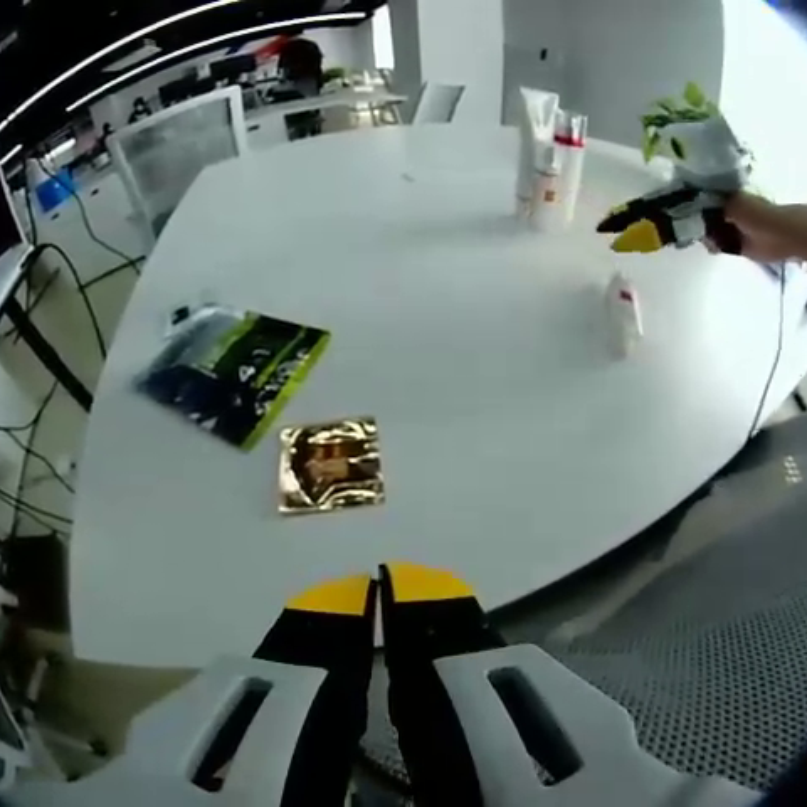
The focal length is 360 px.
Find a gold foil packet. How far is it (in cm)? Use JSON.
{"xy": [328, 469], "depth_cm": 21.7}
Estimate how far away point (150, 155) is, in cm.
71.6
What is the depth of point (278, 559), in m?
0.18
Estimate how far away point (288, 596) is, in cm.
17.2
